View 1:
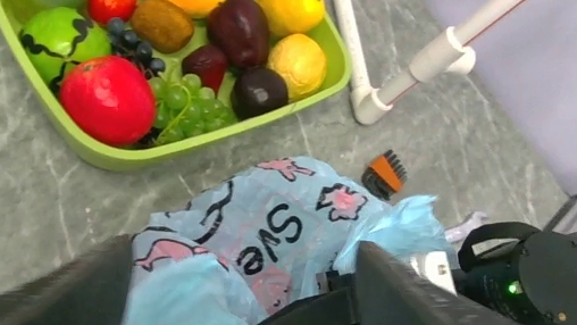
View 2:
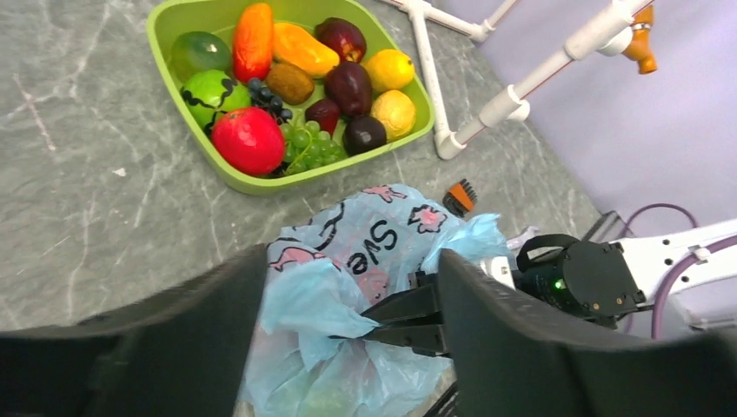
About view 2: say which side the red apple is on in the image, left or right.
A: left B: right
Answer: A
